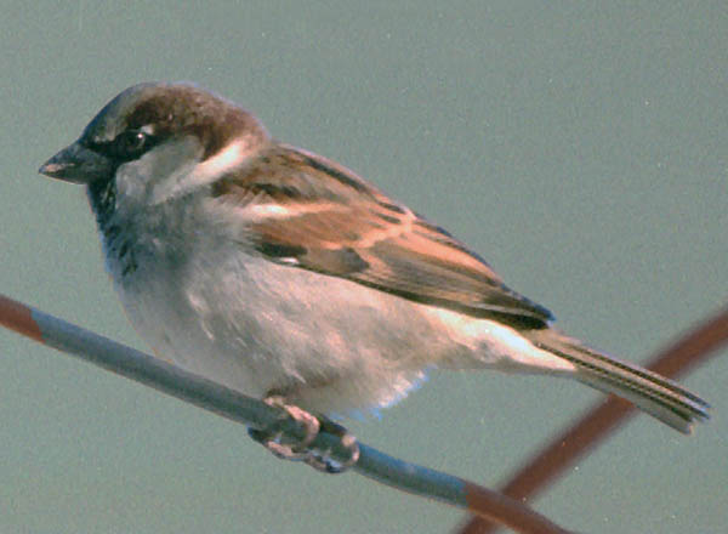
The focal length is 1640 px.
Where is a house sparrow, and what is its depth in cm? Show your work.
Pixel: (302, 267)
Edges: (50, 160), (686, 432)
Size in pixels = √((686 - 50)² + (432 - 160)²) = 692 px
Physical size ≈ 14.8 cm
Depth = focal length · physical size / size in pixels = 1640 · 14.8 / 692 = 35.1 cm
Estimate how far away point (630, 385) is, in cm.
34.6
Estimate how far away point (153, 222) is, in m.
0.346
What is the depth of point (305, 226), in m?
0.358
